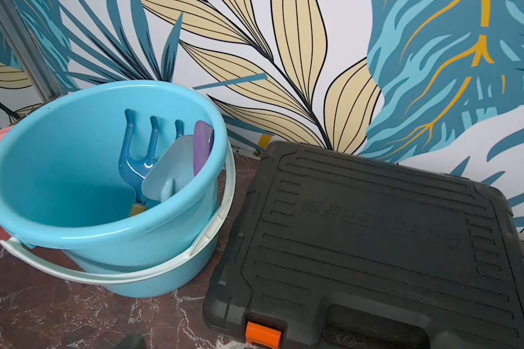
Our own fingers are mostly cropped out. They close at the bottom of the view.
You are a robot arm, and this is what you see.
Prompt: Depth reading at the blue fork-rake at [134, 168]? Roughly is fine.
Response: about 15 in

Prompt: how much left or right till im lined up with the black case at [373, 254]
Roughly is fine.
Response: right 4 in

Prompt: Along the approach direction, how far must the gripper still advance to reach the black case? Roughly is fine.
Response: about 9 in

Prompt: am i left of the blue fork-rake at [134, 168]
(yes/no)
Response: no

Prompt: How far does the hand have to reach forward to get level with the blue bucket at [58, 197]? Roughly is fine.
Response: about 9 in

